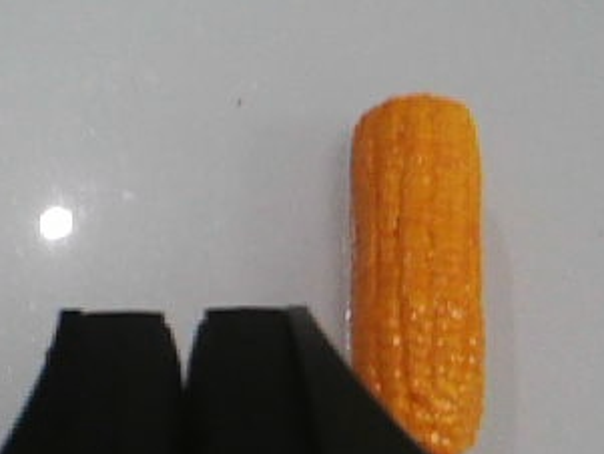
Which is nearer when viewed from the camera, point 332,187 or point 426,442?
point 426,442

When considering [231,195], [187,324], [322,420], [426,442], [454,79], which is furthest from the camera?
[454,79]

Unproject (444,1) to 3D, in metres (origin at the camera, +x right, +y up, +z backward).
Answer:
(0.061, 0.097, -0.431)

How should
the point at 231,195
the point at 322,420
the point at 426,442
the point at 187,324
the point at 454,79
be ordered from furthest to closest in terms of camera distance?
the point at 454,79 → the point at 231,195 → the point at 187,324 → the point at 426,442 → the point at 322,420

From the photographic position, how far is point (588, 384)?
1.129 ft

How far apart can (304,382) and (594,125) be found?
32.0 centimetres

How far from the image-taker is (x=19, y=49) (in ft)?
1.350

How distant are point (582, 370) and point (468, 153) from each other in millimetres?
79

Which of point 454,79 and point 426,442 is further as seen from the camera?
point 454,79

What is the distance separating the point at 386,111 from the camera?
1.146ft

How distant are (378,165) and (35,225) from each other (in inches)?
5.13

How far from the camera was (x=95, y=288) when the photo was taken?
0.353 m

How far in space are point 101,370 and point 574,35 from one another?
0.356 meters

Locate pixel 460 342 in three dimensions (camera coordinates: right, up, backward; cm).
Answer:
(4.6, -3.3, -30.9)

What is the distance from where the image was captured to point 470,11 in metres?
0.428

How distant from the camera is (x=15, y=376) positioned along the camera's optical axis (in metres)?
0.335

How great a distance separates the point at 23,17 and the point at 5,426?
18.6 centimetres

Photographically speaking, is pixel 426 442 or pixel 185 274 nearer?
pixel 426 442

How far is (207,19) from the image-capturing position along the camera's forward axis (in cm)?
42.3

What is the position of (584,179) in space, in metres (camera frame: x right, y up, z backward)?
(0.104, 0.018, -0.386)

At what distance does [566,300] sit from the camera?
0.359m

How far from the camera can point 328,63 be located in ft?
1.349

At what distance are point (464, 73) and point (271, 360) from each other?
31.7cm
